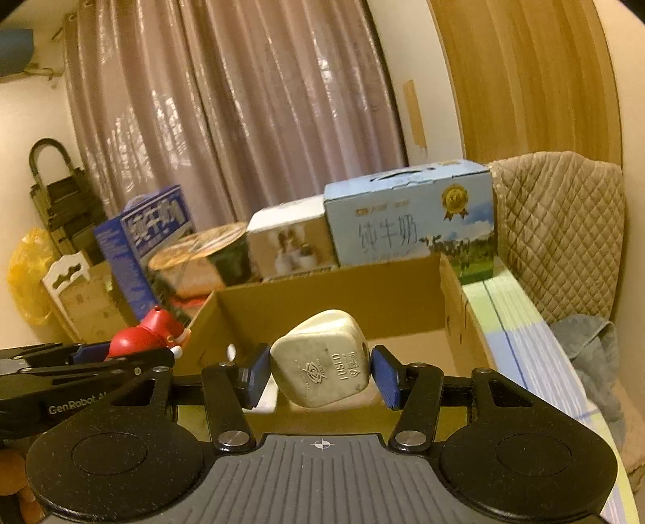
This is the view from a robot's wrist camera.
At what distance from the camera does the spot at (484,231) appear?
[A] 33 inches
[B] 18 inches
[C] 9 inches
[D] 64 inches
[B] 18 inches
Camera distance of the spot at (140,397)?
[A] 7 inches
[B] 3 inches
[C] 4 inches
[B] 3 inches
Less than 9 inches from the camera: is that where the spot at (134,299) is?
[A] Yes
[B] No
[B] No
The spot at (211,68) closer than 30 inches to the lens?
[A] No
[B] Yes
[A] No
